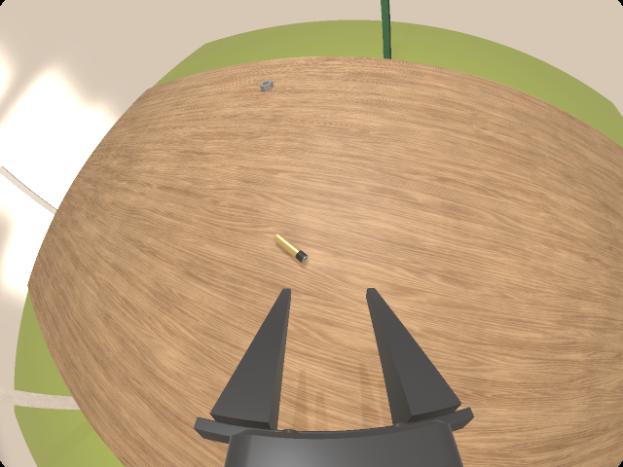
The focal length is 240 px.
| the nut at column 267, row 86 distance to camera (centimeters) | 43.7 |
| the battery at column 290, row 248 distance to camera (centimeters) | 26.1 |
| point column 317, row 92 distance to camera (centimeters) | 40.6 |
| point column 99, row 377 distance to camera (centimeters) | 23.3 |
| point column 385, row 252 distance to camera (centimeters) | 24.9 |
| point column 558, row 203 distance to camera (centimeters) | 22.0 |
